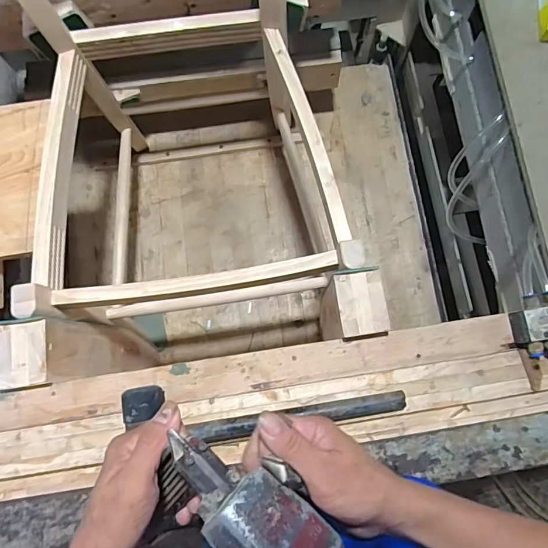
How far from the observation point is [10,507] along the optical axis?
545mm

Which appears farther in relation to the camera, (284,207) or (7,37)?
(284,207)

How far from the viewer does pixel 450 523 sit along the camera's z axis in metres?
0.340

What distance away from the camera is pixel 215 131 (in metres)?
1.090

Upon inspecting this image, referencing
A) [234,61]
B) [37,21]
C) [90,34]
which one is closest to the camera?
[37,21]

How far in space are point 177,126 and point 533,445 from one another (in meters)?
0.980

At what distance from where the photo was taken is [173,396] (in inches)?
21.61

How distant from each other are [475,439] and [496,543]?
21.0 cm

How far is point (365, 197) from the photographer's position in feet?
3.404

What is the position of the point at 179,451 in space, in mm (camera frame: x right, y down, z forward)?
(-72, 137, 344)

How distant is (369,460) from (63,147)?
2.005 feet

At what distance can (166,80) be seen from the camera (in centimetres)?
90.8

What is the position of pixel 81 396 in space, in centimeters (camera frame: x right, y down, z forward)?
(-23.7, 15.2, 55.6)

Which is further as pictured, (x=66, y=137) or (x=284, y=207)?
(x=284, y=207)

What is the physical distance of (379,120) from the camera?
107.0 centimetres

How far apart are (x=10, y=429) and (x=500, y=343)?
0.623 metres

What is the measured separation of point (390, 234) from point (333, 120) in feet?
1.059

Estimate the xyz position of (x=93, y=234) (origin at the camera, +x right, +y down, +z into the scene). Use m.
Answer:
(-0.427, -0.095, 1.062)

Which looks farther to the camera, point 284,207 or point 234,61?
point 284,207

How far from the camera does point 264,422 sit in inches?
13.89

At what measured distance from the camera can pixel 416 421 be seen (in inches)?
21.67

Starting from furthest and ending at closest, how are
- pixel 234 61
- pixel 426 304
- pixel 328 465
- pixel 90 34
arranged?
pixel 426 304 → pixel 234 61 → pixel 90 34 → pixel 328 465

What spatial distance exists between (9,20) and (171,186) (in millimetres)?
445
